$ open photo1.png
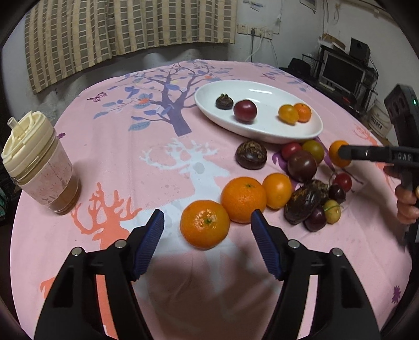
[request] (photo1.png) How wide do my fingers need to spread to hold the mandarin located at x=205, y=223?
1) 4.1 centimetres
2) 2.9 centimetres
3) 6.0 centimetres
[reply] 1) 4.1 centimetres
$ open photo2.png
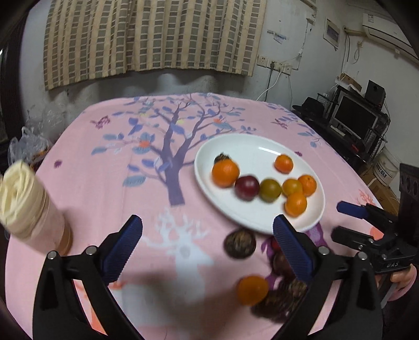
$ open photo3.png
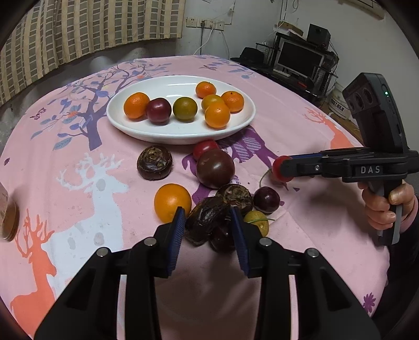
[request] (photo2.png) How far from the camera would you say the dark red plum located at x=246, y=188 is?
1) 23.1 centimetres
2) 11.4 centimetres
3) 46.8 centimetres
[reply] 1) 23.1 centimetres
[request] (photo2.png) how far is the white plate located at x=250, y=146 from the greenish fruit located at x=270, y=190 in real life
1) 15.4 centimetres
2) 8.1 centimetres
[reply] 1) 15.4 centimetres
